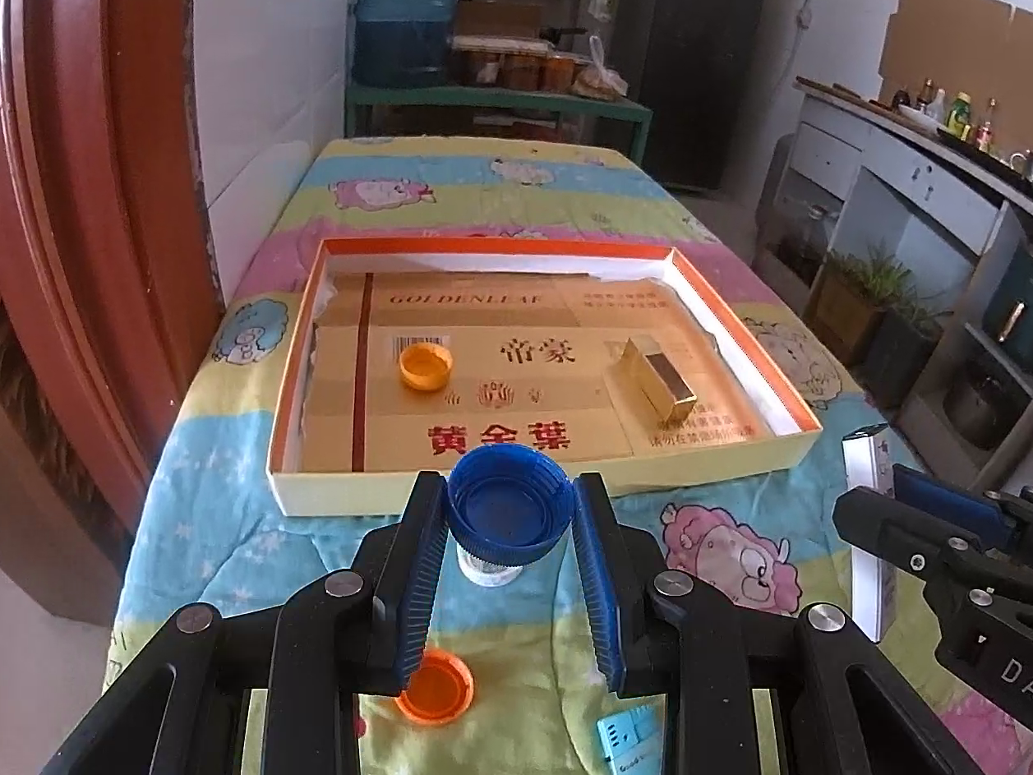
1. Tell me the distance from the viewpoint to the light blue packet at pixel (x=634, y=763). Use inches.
5.4 inches
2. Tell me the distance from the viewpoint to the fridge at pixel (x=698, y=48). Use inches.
75.8 inches
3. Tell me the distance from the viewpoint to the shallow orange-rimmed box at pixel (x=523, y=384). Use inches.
12.0 inches
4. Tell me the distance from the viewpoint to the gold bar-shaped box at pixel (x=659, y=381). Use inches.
11.8 inches
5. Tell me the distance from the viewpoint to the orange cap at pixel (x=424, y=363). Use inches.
11.6 inches
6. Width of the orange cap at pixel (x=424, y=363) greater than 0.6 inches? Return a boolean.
true
